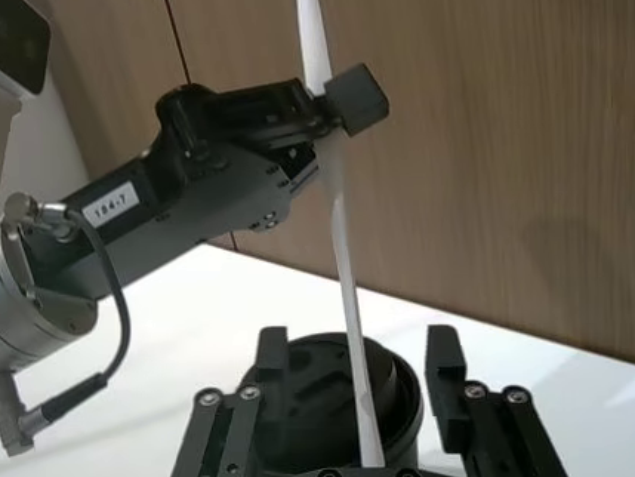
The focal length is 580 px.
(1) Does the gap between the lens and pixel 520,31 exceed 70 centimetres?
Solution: no
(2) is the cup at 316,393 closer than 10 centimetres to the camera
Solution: no
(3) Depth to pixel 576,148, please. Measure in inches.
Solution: Depth: 13.4 inches.
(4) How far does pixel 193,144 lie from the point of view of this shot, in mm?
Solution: It's roughly 183 millimetres from the lens.
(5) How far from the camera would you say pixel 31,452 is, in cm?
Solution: It's 43.0 centimetres away.
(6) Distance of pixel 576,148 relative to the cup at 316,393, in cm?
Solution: Best guess: 21.4 centimetres.
